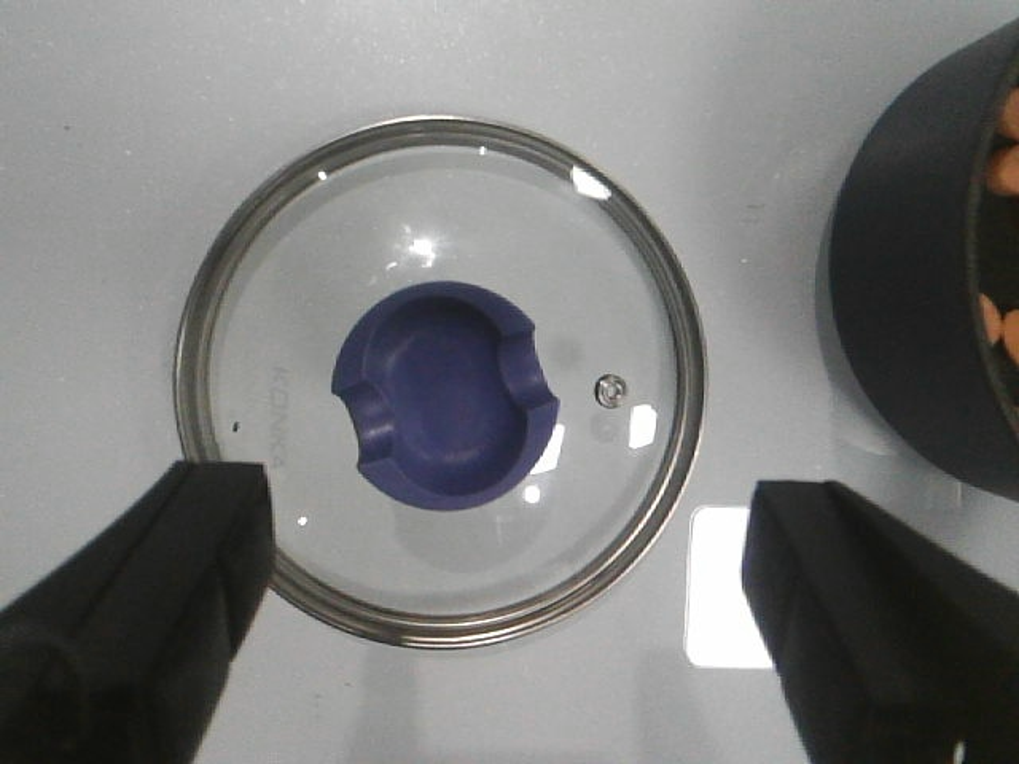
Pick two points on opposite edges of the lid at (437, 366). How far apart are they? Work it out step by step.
Actual size ≈ 17.5 cm
Endpoints: (298, 159), (593, 598)
Apparent size = sqrt((593 - 298)^2 + (598 - 159)^2) = 529 px
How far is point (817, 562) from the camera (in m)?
0.09
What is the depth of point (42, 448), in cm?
25.7
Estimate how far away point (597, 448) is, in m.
0.27
